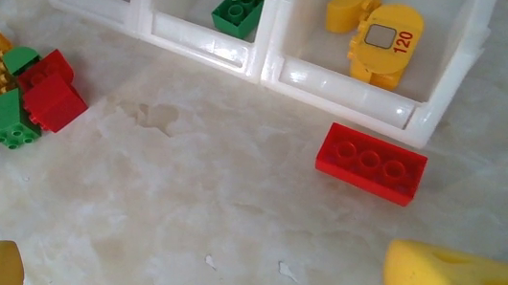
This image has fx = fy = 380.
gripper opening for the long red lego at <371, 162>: 35 mm.
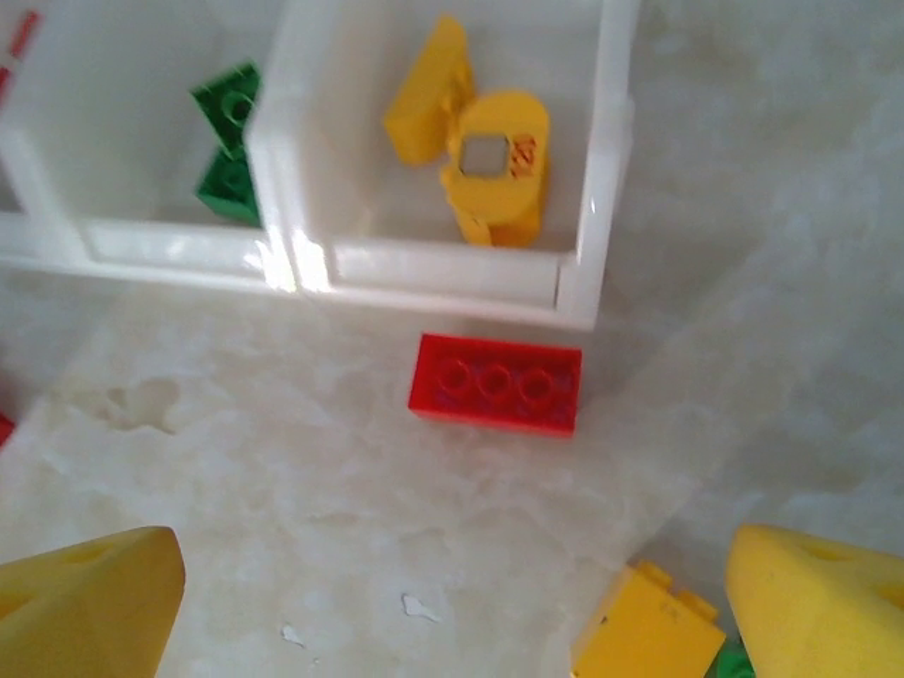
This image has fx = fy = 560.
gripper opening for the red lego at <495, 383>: 33 mm.
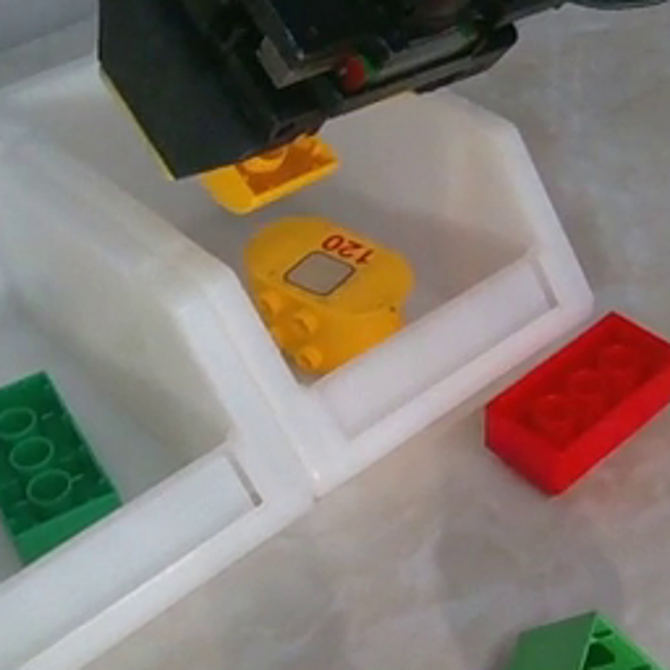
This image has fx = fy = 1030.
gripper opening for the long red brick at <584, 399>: 36 mm.
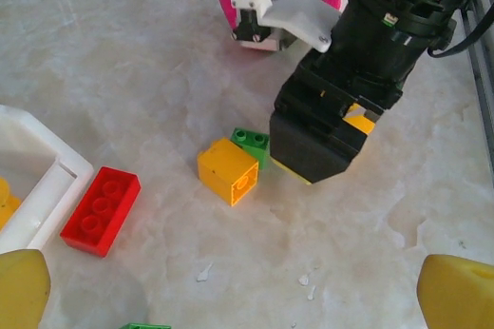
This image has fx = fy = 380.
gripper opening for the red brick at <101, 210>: 36 mm.
